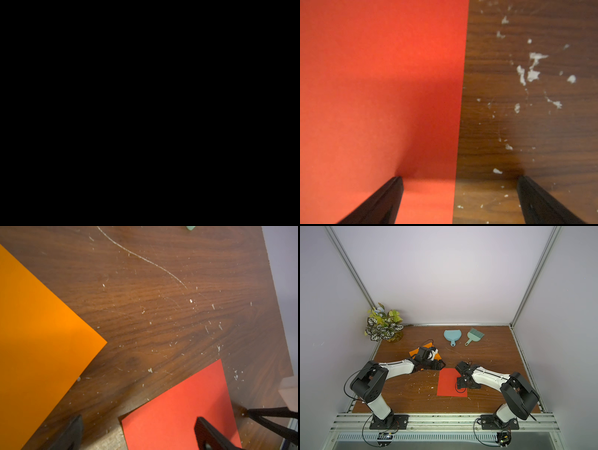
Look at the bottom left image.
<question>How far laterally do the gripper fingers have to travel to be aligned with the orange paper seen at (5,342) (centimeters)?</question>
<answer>left by 8.8 centimetres</answer>
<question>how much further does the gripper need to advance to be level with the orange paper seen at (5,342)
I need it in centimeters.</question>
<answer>1.5 centimetres</answer>
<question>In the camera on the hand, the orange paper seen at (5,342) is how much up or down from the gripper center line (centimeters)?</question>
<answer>up by 5.3 centimetres</answer>
